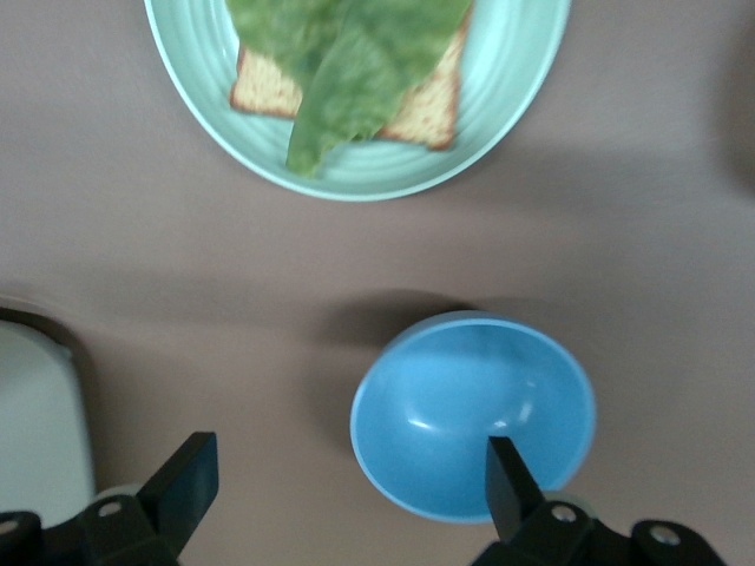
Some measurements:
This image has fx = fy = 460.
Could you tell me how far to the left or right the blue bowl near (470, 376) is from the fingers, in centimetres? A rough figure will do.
7 centimetres right to line up with the blue bowl near (470, 376).

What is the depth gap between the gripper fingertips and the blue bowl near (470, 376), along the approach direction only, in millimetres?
Estimated 137 millimetres.

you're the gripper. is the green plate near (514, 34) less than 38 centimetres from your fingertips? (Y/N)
Y

